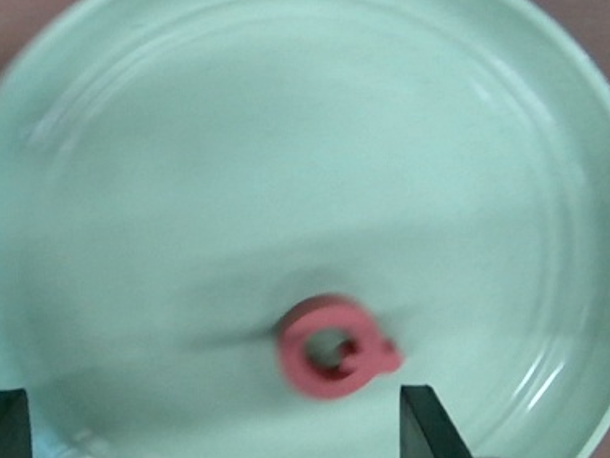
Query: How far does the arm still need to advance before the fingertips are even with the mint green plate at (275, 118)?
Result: 0.025 m
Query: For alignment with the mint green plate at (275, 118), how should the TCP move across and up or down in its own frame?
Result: 0.017 m right / 0.072 m up
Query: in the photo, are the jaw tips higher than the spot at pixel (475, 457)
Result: yes
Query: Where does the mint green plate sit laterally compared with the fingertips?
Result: 0.017 m right
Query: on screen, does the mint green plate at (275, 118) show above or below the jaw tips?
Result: above
